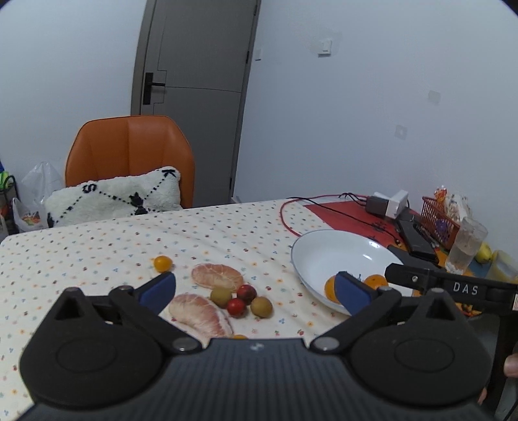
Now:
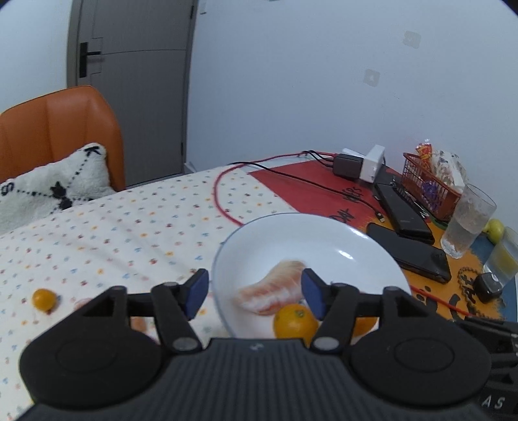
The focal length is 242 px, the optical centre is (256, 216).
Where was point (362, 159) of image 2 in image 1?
[388, 200]
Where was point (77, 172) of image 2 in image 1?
[154, 188]
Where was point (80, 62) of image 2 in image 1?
[145, 90]
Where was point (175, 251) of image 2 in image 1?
[259, 247]
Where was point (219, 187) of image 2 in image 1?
[283, 212]
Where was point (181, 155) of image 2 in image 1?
[229, 189]
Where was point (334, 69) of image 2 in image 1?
[371, 124]
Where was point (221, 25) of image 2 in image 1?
[275, 74]
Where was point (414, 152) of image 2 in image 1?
[431, 195]
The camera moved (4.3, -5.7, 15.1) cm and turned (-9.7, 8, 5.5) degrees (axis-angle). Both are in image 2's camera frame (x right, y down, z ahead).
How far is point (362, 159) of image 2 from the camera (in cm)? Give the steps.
Match in image 1: (388, 200)
Lens distortion: too large to triangulate
Depth: about 47.4 cm
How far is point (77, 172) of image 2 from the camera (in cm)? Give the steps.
Match in image 1: (154, 188)
Lens distortion: too large to triangulate
Depth: about 52.2 cm
